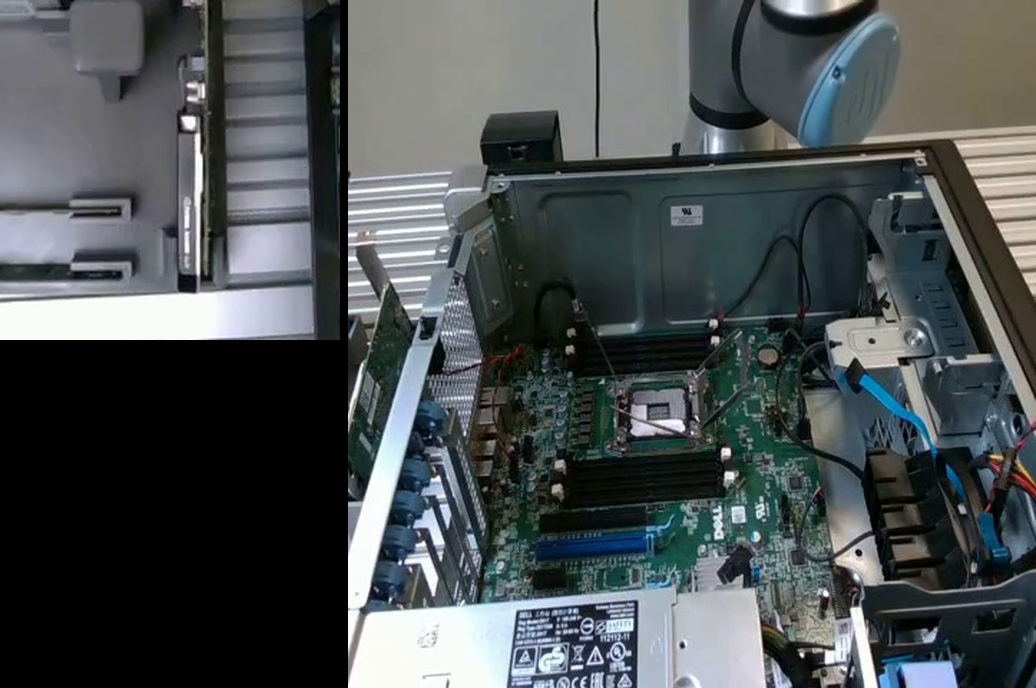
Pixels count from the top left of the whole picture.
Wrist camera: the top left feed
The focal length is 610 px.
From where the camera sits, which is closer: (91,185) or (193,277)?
(193,277)

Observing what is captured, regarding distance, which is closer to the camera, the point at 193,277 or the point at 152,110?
the point at 193,277

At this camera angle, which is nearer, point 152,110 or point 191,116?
point 191,116

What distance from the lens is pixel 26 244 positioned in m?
0.37

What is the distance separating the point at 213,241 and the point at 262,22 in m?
0.14

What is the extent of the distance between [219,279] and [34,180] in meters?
0.12

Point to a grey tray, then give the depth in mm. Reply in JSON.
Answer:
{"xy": [42, 114], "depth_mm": 366}

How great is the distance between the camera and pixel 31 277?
0.35m

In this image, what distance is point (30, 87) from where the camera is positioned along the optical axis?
0.36 meters

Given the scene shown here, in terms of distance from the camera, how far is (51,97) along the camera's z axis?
366 millimetres

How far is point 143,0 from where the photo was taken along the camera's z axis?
0.37 metres

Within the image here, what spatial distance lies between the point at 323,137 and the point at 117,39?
18.0 cm

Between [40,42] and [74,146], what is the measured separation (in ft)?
0.22

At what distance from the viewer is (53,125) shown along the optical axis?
36.6cm

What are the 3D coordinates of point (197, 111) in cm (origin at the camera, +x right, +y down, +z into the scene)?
(1.3, -2.9, 29.9)

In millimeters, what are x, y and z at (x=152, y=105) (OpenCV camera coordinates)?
(-11, -40, 370)

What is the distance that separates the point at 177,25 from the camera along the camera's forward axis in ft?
1.22

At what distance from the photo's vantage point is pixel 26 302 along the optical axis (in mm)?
378
